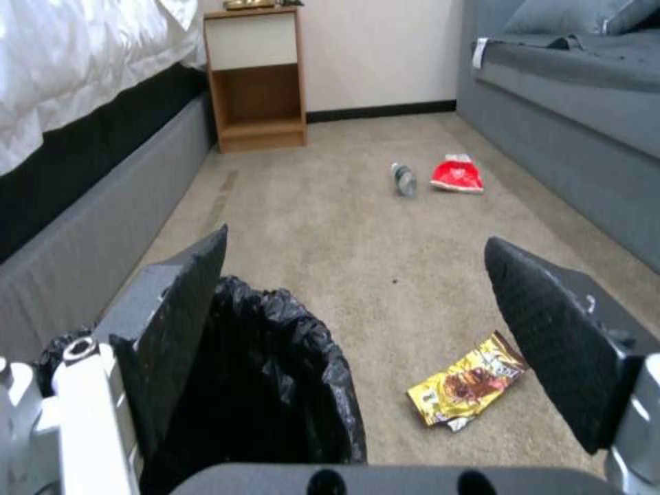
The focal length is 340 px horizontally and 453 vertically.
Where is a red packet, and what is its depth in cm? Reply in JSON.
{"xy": [457, 174], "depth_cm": 110.7}
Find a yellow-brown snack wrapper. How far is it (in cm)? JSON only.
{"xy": [459, 392], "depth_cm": 54.2}
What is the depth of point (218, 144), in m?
1.651
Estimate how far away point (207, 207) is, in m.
1.127
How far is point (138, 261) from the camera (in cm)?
86.6
